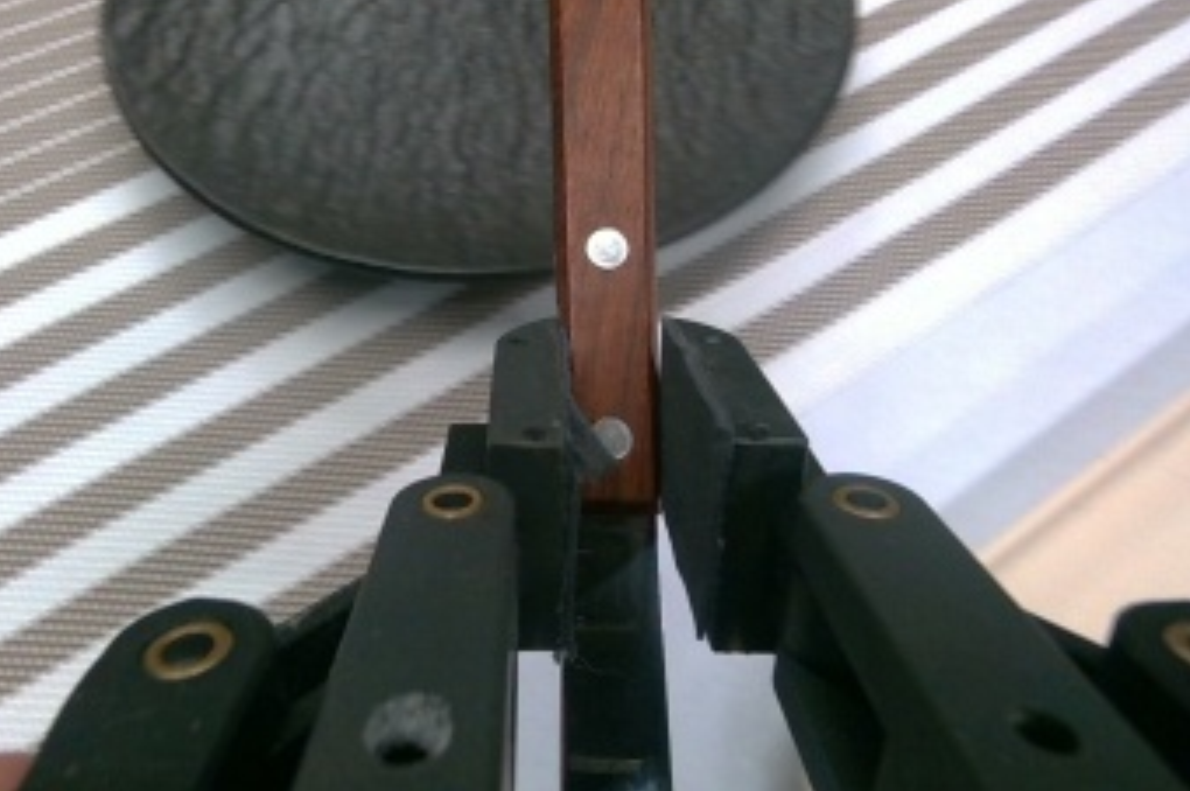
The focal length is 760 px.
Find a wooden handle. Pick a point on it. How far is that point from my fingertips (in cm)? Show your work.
Where the fingertips would meet: at (603, 388), depth: about 11.2 cm
Wooden handle: at (603, 218), depth: about 10.3 cm
Forward = object depth - fingertip depth = 10.3 - 11.2 = -0.9 cm
Right of the fingertips: about -0.1 cm
Down from the fingertips: about -2.3 cm
Total distance = sqrt(forward^2 + right^2 + down^2) = sqrt((-0.9)^2 + (-0.1)^2 + (-2.3)^2) = 2.5 cm
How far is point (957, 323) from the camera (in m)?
0.19
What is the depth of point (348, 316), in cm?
18.9
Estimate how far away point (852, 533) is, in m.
0.07
